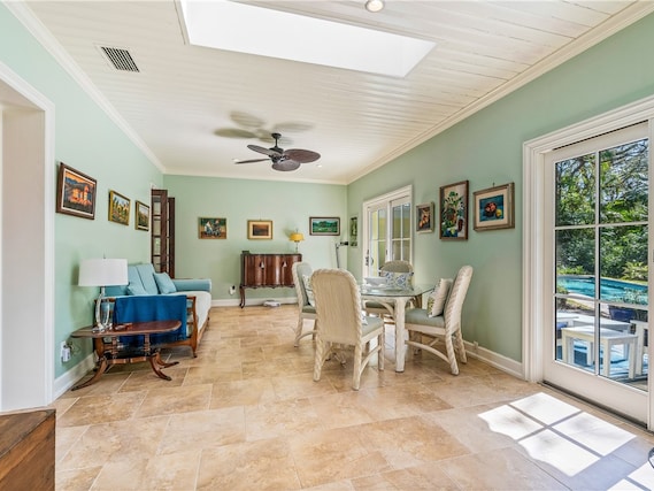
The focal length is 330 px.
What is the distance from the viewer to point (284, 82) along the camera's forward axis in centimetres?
293

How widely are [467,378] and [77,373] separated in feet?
10.9

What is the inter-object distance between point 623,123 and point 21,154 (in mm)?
4035

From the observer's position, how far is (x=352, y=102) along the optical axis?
337 cm

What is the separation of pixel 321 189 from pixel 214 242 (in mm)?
2471

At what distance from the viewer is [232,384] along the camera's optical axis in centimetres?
274

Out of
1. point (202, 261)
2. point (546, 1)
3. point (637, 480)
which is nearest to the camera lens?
point (637, 480)

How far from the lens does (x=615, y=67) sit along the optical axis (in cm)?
215

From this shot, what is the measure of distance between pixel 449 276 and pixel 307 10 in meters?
2.98

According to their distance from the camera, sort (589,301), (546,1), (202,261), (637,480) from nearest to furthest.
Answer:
(637,480), (546,1), (589,301), (202,261)

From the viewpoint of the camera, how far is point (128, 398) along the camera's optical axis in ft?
8.15

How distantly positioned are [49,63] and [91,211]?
1.17 metres

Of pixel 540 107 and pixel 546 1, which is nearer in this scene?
pixel 546 1

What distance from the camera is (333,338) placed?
2.79 metres

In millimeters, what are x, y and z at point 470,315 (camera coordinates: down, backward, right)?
(749, -3482, 1536)

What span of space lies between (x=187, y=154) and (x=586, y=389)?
5580mm

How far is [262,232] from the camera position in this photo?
6776 mm

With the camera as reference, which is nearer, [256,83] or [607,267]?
[607,267]

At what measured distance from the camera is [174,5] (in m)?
1.99

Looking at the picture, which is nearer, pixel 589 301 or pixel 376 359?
pixel 589 301

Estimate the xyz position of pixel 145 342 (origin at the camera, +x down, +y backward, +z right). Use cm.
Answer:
(86, -293, -161)

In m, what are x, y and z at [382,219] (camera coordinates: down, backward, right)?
(-0.47, -5.88, 1.00)

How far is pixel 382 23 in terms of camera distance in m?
2.16
